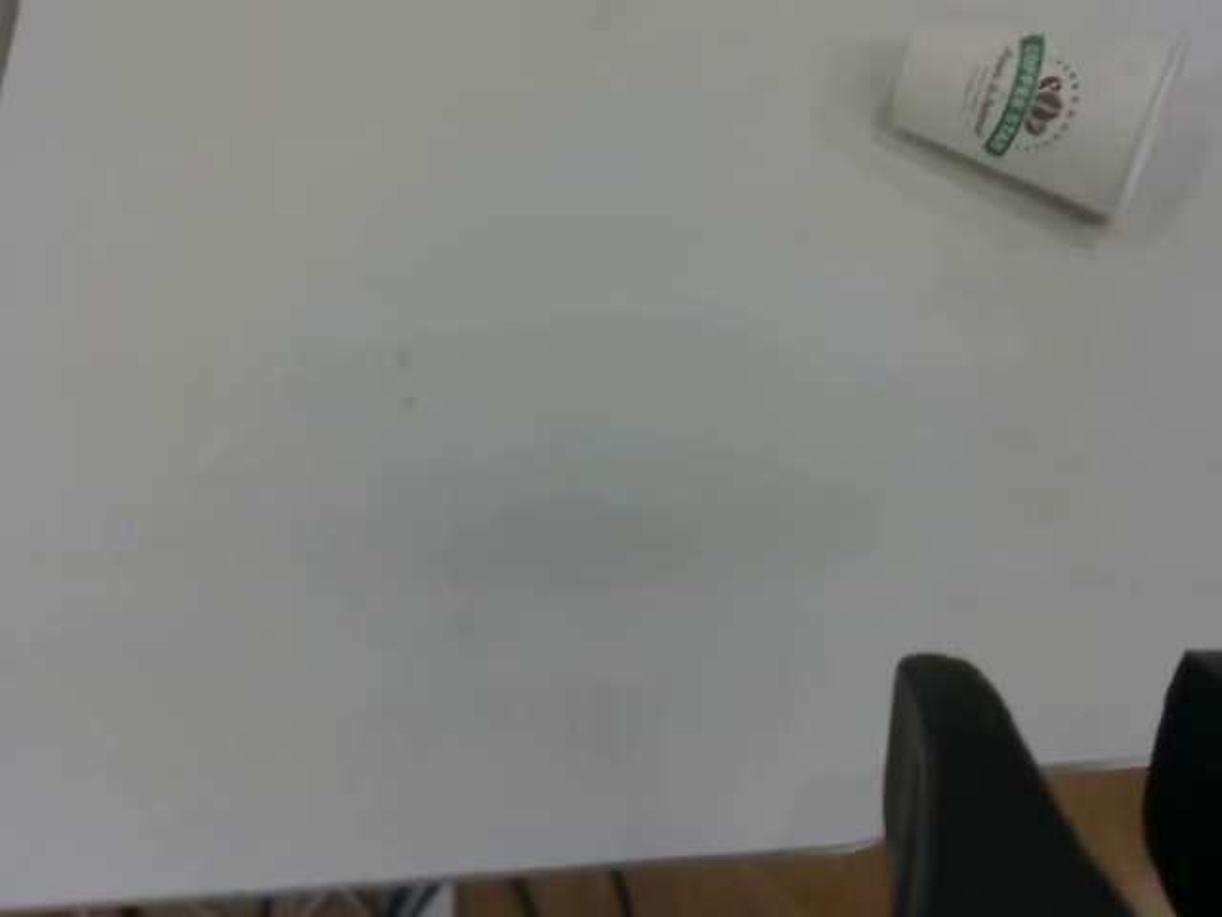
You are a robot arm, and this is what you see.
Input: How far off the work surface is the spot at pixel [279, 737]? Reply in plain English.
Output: It's 0.0 inches up.
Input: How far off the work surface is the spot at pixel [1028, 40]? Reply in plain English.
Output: Its height is 2.9 inches.
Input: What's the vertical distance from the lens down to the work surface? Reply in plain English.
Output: The camera is at 18.9 inches.
